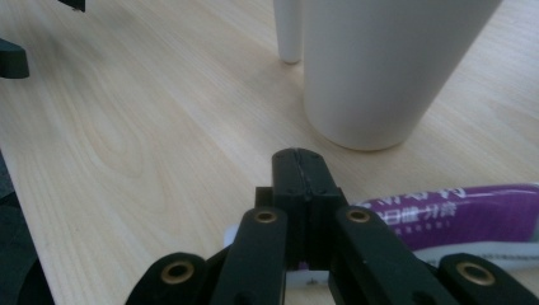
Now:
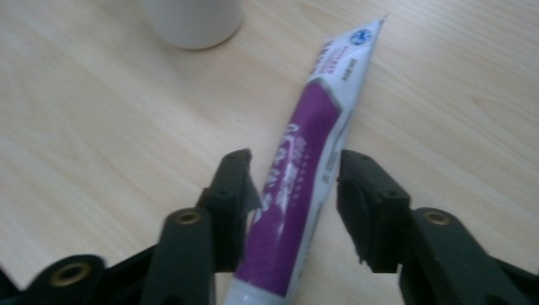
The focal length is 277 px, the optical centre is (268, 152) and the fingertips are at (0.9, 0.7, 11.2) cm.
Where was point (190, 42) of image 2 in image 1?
[345, 141]
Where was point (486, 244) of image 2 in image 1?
out of view
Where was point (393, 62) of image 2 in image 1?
out of view
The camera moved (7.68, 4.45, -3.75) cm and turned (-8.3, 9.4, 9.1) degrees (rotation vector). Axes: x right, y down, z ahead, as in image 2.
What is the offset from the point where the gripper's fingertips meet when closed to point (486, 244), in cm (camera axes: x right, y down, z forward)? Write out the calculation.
Match in image 1: out of view, so can't triangulate
Depth ~ 15.0 cm
Right of the camera ~ 11.9 cm
Down from the camera ~ 5.1 cm
Offset = (right, down, depth) - fingertips = (11.9, 5.1, 15.0) - (0.9, 0.7, 11.2) = (11.0, 4.4, 3.8) cm
Between the fingers? no
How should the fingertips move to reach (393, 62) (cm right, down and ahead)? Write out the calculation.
Match in image 1: out of view, so can't triangulate
Depth ~ 19.7 cm
Right of the camera = (x - centre x) * depth / focal length = (393 - 268) * 19.7 / 277 = 8.9 cm
Down from the camera = (y - centre y) * depth / focal length = (62 - 152) * 19.7 / 277 = -6.4 cm
Offset = (right, down, depth) - fingertips = (8.9, -6.4, 19.7) - (0.9, 0.7, 11.2) = (8.0, -7.1, 8.5) cm
Between the fingers? no
